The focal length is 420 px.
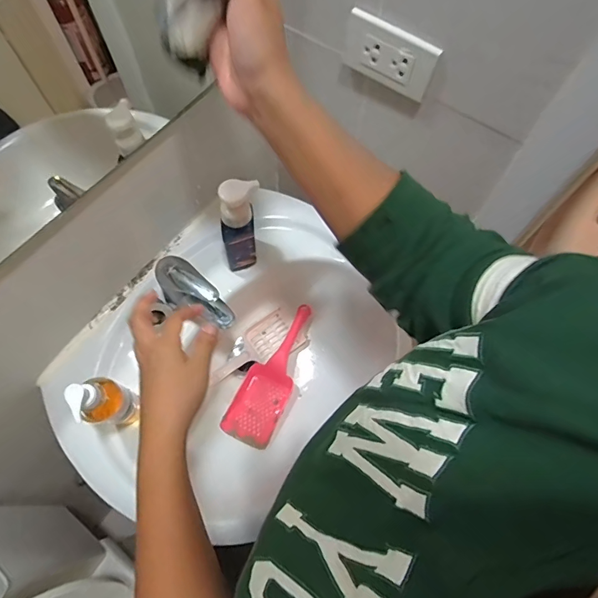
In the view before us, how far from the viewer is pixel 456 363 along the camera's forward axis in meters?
0.243

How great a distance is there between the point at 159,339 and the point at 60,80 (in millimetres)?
1651

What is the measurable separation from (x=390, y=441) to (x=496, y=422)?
62mm

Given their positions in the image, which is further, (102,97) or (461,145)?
(102,97)

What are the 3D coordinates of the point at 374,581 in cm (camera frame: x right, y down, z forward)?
(3.9, 14.5, 21.4)

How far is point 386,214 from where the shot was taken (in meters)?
0.336

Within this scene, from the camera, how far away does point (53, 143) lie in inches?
32.46

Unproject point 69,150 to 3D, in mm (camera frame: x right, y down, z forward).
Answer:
(-466, -301, 845)

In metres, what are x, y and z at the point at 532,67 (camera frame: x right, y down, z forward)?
(0.251, -0.249, 0.448)

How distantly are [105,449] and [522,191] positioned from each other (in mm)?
675

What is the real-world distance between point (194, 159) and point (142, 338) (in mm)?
317

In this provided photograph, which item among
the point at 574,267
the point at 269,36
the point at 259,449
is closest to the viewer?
the point at 574,267

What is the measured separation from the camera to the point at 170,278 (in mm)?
588

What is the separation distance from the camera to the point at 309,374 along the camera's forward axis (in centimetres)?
76.0

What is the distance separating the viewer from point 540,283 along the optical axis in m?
0.249

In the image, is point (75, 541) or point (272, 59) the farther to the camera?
point (75, 541)

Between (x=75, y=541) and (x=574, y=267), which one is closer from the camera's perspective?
(x=574, y=267)

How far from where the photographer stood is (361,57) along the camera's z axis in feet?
1.745

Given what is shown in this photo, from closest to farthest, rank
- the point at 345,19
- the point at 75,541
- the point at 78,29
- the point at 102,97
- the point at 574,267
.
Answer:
the point at 574,267 < the point at 345,19 < the point at 75,541 < the point at 78,29 < the point at 102,97

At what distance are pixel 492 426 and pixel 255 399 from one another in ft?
1.916

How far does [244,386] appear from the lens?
0.762m

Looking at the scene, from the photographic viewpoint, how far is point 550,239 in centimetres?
129.5

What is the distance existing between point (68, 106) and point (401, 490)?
1899 millimetres
